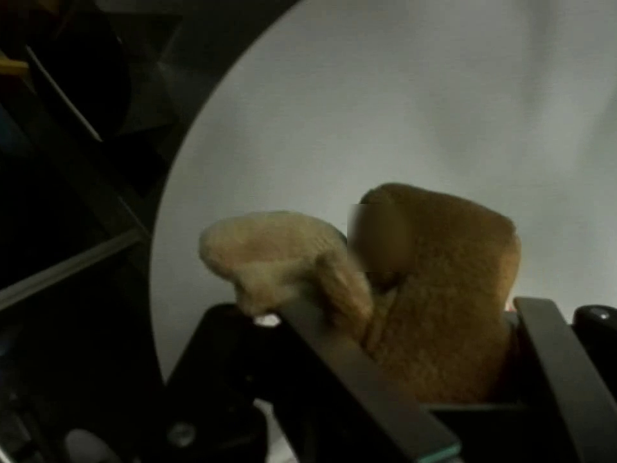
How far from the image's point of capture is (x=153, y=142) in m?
2.259

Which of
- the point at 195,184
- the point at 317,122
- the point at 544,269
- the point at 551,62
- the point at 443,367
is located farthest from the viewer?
the point at 195,184

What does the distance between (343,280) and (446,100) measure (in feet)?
0.896

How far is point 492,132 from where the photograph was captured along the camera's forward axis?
13.45 inches

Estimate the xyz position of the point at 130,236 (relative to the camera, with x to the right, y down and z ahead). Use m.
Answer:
(-0.752, 0.024, 2.011)

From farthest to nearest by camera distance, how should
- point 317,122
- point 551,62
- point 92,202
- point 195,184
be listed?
1. point 92,202
2. point 195,184
3. point 317,122
4. point 551,62

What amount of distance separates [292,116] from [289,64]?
0.139 feet

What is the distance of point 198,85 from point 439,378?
2.060m

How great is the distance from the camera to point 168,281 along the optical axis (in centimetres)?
55.1

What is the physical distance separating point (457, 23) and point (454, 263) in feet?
0.894

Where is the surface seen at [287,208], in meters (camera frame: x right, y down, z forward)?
(-0.020, -0.021, 0.445)

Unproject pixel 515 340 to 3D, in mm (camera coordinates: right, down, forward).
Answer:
(49, 26, 110)

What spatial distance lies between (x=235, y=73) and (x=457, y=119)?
196 millimetres

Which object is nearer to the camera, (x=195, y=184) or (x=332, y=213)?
(x=332, y=213)

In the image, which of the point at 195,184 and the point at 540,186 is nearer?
the point at 540,186

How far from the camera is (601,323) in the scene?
0.370 feet

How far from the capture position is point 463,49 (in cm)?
33.4

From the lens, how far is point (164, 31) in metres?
1.976

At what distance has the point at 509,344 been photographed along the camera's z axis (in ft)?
0.355

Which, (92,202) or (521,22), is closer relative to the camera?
(521,22)

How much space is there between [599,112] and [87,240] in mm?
2128

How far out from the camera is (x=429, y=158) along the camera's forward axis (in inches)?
14.54

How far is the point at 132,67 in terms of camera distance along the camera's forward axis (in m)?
1.792
